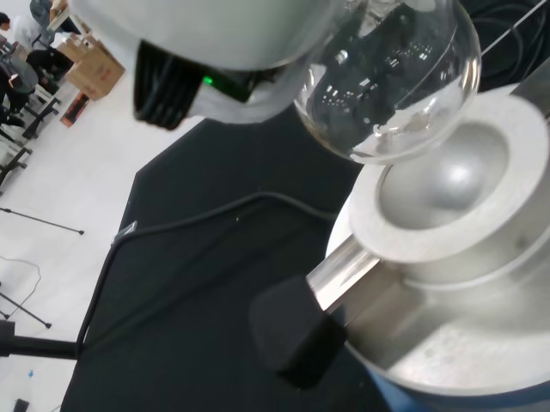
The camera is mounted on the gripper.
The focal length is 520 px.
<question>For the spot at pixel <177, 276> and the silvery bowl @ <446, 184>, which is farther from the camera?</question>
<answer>the spot at pixel <177, 276></answer>
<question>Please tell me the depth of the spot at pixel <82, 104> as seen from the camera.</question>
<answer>16.2 feet</answer>
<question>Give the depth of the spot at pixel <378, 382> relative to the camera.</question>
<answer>0.7 feet</answer>
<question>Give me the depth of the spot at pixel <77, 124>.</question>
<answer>15.4 feet</answer>
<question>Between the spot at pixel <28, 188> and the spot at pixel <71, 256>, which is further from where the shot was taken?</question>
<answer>the spot at pixel <28, 188></answer>
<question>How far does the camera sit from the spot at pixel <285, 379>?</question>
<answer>0.6 feet</answer>
